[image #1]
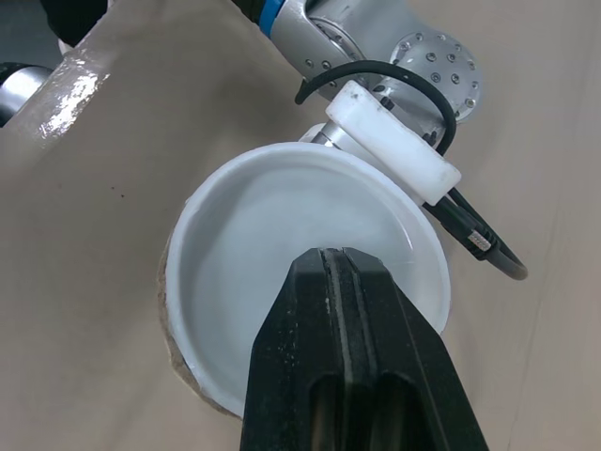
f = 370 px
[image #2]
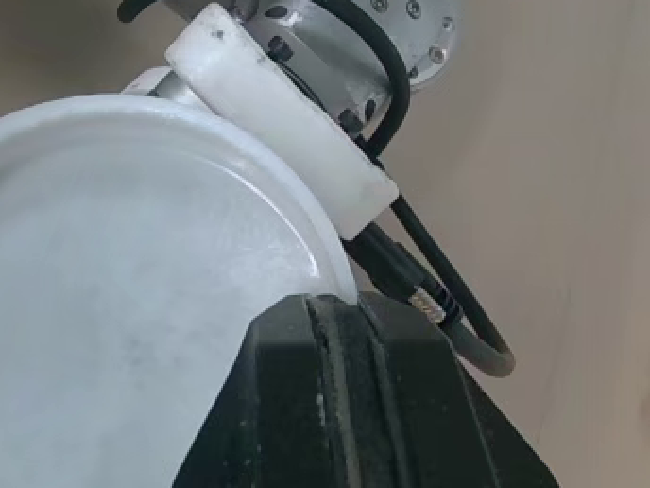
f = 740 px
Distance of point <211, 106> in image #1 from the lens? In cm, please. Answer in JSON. {"estimate_cm": 23.6}
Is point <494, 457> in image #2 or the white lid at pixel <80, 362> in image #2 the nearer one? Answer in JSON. {"estimate": "point <494, 457> in image #2"}
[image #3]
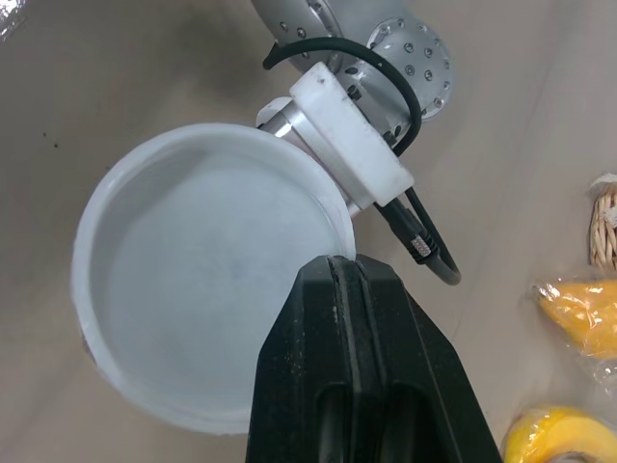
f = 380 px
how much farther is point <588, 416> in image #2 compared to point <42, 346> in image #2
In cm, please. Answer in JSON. {"estimate_cm": 24.0}
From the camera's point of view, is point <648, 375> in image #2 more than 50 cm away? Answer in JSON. {"estimate": false}
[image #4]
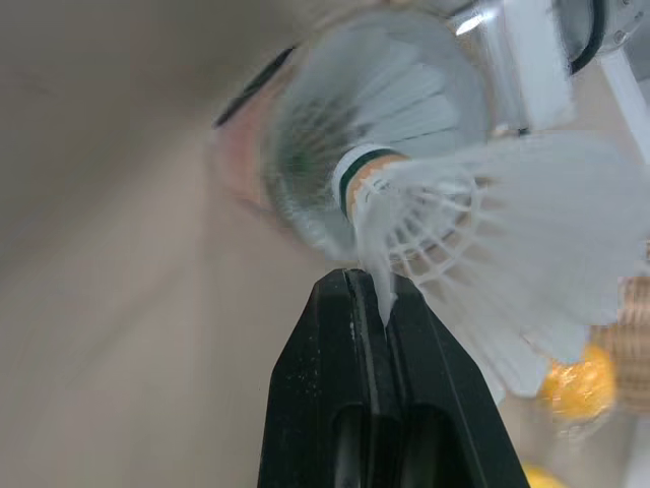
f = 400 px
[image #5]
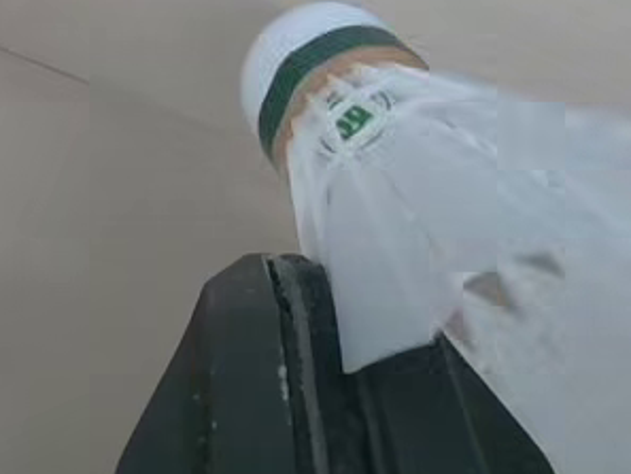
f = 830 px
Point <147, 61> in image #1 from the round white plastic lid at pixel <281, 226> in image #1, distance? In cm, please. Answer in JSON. {"estimate_cm": 19.0}
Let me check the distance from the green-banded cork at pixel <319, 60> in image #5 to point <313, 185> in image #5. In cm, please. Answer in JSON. {"estimate_cm": 2.0}
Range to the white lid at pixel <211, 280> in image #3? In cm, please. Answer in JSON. {"estimate_cm": 10.3}
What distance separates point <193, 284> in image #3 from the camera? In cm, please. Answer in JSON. {"estimate_cm": 10.2}
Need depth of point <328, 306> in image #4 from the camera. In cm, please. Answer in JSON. {"estimate_cm": 7.2}
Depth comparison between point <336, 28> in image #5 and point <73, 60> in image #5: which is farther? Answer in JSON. {"estimate": "point <73, 60> in image #5"}
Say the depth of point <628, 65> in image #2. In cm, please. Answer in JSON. {"estimate_cm": 42.3}
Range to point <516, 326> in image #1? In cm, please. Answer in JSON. {"estimate_cm": 26.3}
